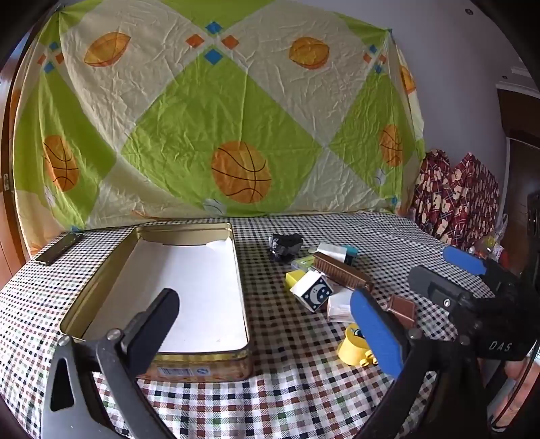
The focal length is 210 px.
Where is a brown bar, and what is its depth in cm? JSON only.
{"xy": [342, 273], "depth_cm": 25.8}
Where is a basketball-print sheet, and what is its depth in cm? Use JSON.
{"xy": [216, 110], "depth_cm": 41.7}
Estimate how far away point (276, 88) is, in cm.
43.6
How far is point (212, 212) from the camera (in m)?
0.536
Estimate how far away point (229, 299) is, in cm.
25.8
